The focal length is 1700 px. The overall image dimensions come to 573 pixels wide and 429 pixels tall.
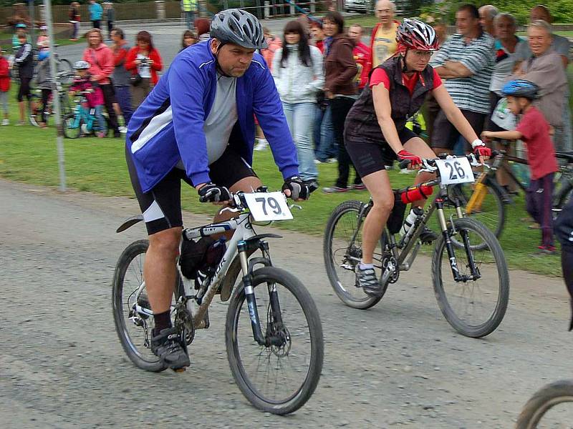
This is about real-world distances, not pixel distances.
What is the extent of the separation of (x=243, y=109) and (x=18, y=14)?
3375 cm

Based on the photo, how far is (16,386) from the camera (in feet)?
31.0

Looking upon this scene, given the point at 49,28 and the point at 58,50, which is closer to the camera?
the point at 49,28

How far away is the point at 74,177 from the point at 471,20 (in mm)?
7285

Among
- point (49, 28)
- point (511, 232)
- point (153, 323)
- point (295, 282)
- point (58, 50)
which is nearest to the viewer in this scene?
point (295, 282)

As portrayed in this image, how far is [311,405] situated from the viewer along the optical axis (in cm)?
890

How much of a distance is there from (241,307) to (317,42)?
15.1m

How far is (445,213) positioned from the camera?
36.7ft

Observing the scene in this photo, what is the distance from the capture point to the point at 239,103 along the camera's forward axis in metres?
8.99

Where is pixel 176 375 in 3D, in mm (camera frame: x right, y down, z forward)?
(-639, 938, 9873)

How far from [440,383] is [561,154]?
697 cm

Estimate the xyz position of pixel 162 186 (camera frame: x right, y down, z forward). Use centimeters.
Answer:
(-67, -15, 922)

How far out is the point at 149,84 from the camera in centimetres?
3078

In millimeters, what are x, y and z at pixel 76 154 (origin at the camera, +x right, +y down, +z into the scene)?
(-3383, -966, 27441)

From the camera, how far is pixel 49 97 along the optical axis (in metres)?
35.0

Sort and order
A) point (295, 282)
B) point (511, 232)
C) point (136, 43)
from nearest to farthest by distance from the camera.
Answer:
point (295, 282)
point (511, 232)
point (136, 43)

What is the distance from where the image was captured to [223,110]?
354 inches

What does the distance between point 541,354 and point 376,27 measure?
10.6m

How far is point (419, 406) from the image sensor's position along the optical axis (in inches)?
349

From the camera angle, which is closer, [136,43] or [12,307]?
[12,307]

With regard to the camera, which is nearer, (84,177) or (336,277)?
(336,277)

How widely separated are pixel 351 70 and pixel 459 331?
9.66 metres

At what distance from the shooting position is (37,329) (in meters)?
11.4
